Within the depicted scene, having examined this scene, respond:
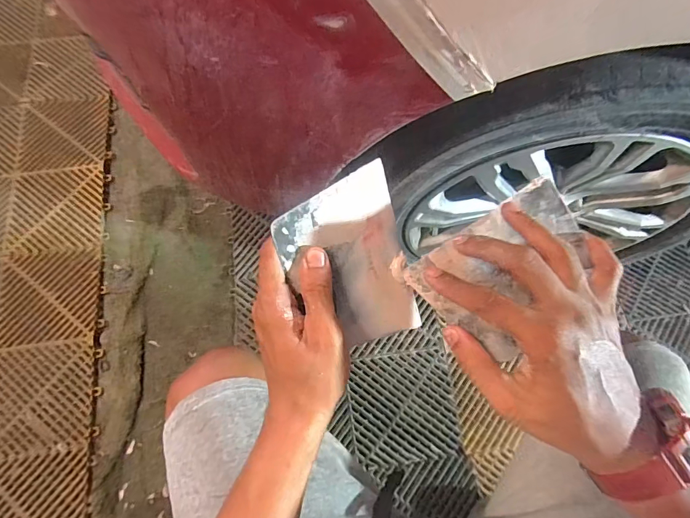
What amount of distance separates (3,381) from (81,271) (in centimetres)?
24.3

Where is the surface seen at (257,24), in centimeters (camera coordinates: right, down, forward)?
(-7.0, -18.7, 34.3)

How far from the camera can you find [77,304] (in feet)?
2.882

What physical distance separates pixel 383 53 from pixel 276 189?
0.265m

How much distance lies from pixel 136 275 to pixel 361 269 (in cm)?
71.7

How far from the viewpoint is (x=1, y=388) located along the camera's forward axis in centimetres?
80.9

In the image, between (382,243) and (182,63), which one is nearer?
(382,243)

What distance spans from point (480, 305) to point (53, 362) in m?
0.865

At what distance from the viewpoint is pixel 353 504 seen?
18.93 inches

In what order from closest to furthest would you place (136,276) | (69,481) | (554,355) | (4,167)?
(554,355) < (69,481) < (136,276) < (4,167)

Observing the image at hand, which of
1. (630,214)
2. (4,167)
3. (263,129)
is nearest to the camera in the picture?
(263,129)

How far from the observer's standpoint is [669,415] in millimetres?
282

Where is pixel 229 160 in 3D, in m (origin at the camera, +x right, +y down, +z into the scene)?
(-0.145, -0.123, 0.539)

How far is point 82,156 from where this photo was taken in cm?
99.5

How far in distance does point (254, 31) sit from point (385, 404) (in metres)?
0.667

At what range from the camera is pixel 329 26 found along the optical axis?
1.090 feet

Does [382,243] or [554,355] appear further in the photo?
[382,243]

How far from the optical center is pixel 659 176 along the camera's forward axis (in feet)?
1.790

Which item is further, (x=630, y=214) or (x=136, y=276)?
(x=136, y=276)

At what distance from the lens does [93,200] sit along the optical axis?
96.2cm

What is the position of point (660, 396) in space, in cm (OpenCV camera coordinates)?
(21.4, 9.3, 29.2)

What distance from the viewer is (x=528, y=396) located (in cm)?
27.9

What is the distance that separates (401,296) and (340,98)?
18.6 cm
